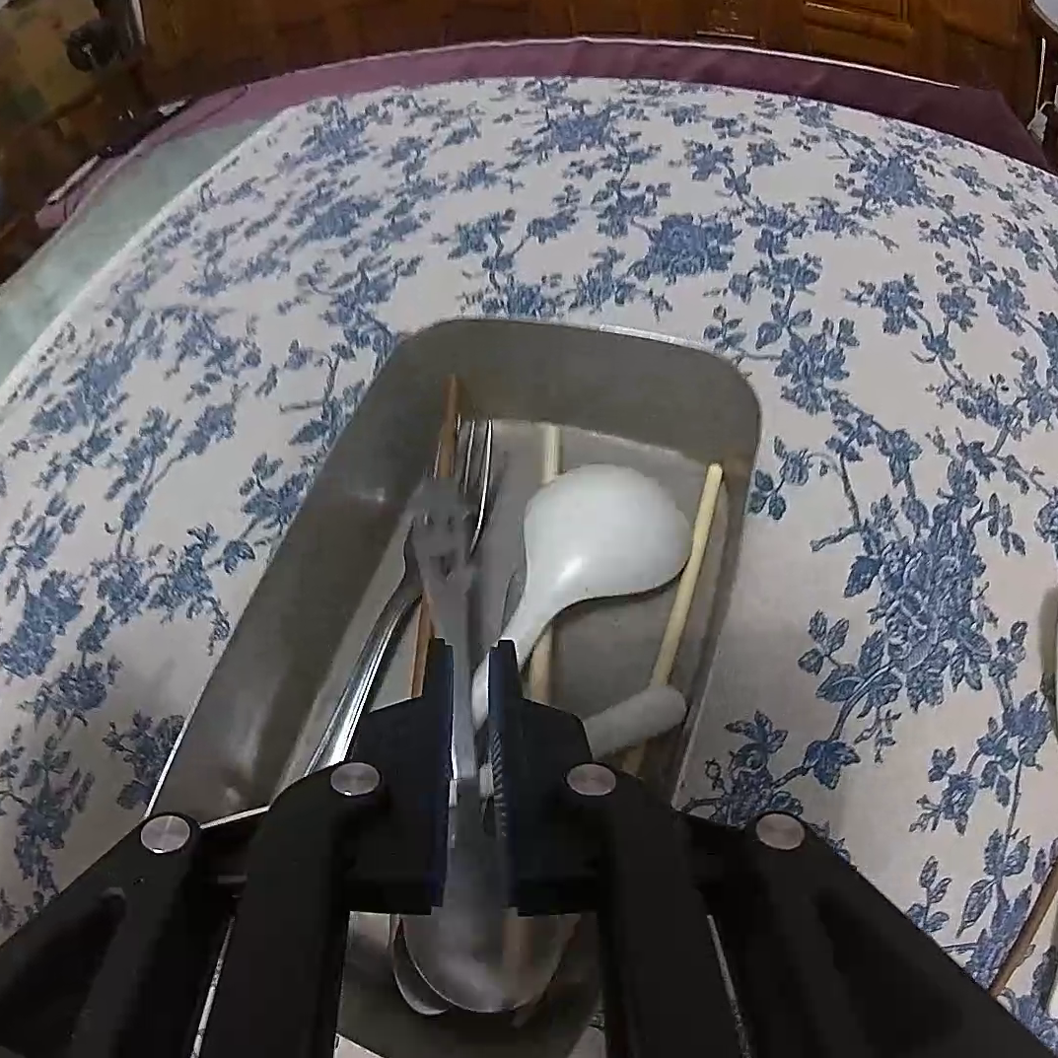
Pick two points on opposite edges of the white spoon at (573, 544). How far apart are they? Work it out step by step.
Real size ≈ 4.0 cm
Opposite edges: (541, 489), (603, 597)
Apparent size = √((603 − 541)² + (597 − 489)²) = 125 px
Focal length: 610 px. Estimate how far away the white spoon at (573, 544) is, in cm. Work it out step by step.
Depth = focal length × real size ÷ apparent size = 610 × 4.0 ÷ 125 = 19.5 cm
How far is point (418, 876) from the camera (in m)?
0.07
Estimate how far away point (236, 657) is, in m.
0.16
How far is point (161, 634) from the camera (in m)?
0.23
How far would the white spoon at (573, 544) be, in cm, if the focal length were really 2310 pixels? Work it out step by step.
Depth = focal length × real size ÷ apparent size = 2310 × 4.0 ÷ 125 = 73.9 cm
